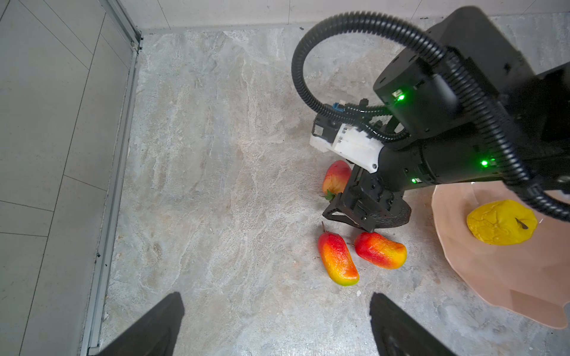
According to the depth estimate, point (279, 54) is 47 cm from the camera.
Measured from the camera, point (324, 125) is 23 cm away.
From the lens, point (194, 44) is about 48 cm away.
